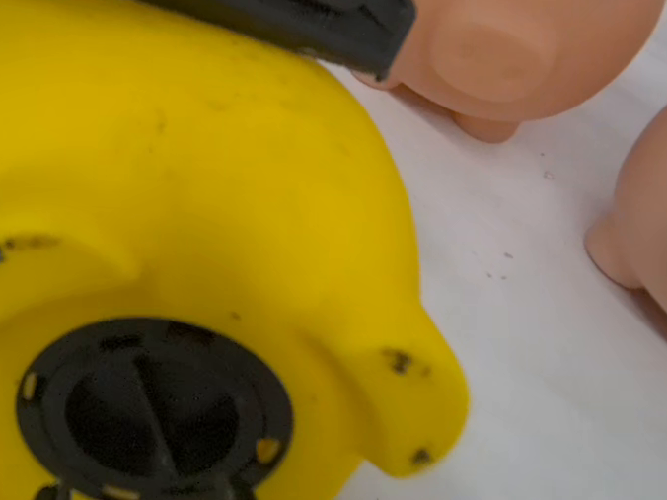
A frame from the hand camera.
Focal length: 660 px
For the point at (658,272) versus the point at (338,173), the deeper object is the point at (658,272).
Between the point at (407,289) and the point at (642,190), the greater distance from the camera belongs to the point at (642,190).
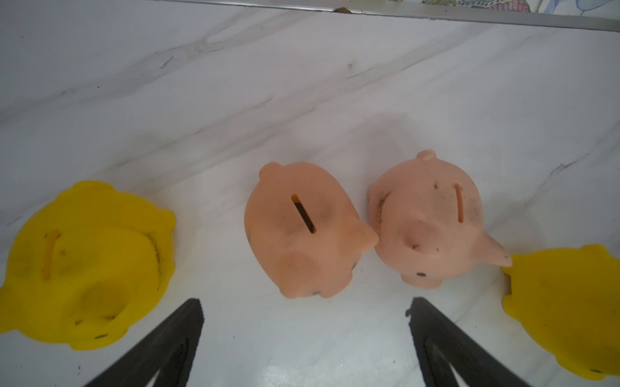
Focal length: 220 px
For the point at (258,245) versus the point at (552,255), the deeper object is the point at (552,255).
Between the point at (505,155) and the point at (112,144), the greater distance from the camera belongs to the point at (505,155).
